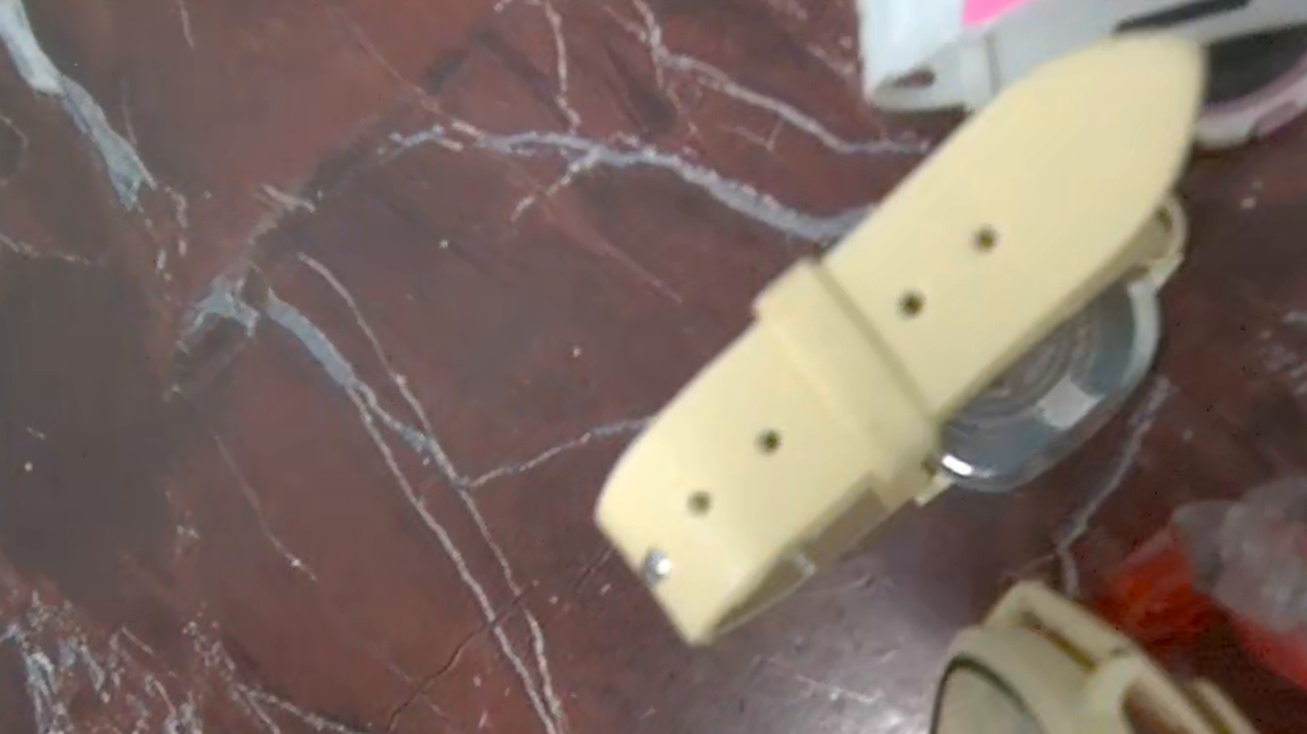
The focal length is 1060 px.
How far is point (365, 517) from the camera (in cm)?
17.9
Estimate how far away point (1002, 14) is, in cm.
9.4
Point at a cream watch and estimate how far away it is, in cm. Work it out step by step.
Location: (950, 345)
Edges: (652, 588), (1190, 143)
Span in the image = √((1190 - 652)² + (588 - 143)²) = 698 px
Actual span ≈ 5.1 cm
Depth = focal length · actual span / span in the image = 1060 · 5.1 / 698 = 7.7 cm
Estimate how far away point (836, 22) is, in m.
0.135
